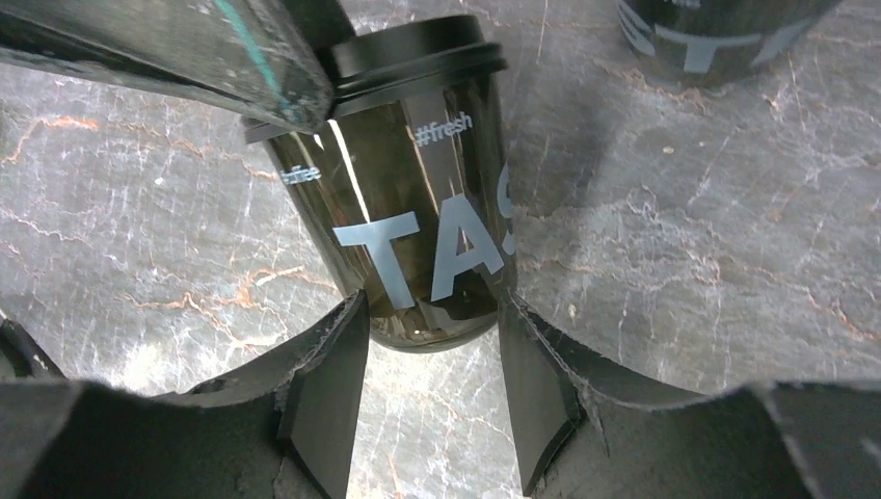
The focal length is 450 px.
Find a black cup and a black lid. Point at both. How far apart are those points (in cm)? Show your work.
Black cup: pixel (396, 177), depth ≈ 12.1 cm
Black lid: pixel (414, 57), depth ≈ 11.3 cm
Offset across the image ≈ 2.9 cm
Depth offset = 12.1 - 11.3 = 0.8 cm
Straight-line distance = sqrt(offset across the image^2 + depth offset^2) = sqrt(2.9^2 + 0.8^2) = 3.0 cm
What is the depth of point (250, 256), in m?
0.257
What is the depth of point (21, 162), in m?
0.354
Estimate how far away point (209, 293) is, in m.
0.268
